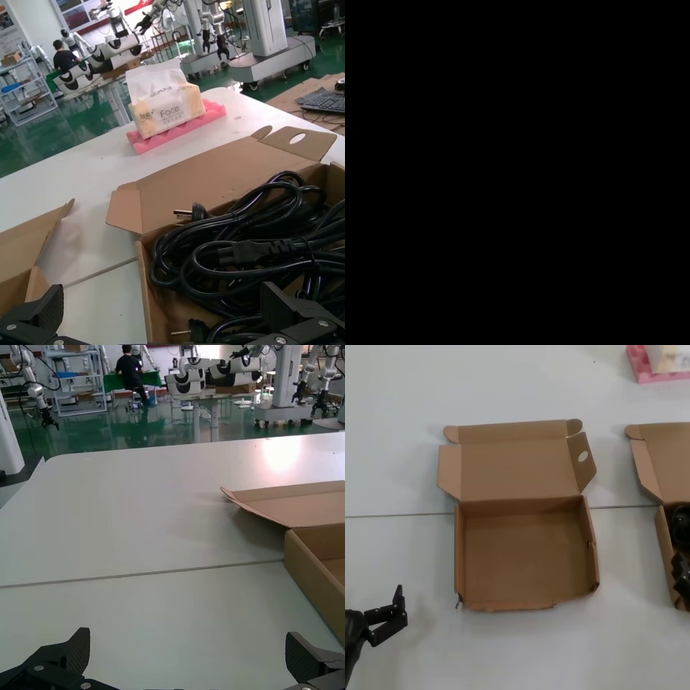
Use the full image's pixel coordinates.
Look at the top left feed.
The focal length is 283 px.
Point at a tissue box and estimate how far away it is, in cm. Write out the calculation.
Pixel: (164, 108)
Edges: (130, 107), (195, 85)
Apparent size = sqrt((195 - 130)^2 + (107 - 85)^2) = 69 px
Actual size ≈ 15.2 cm
Depth = focal length * actual size / apparent size = 283 * 15.2 / 69 = 62.3 cm
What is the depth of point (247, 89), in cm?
256.7
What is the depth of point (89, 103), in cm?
470.7
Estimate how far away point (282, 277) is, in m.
0.244
